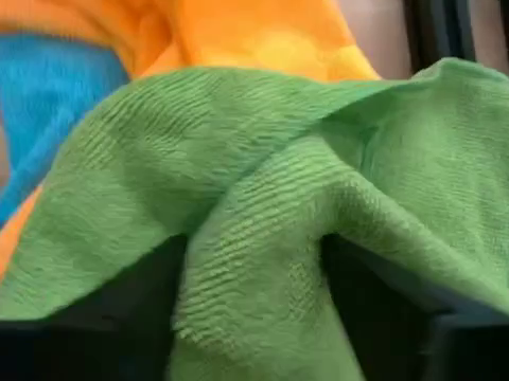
The move that takes the tool tip to the green towel at (252, 227), in its own frame, is 4 mm left, 16 mm up and 15 mm back.
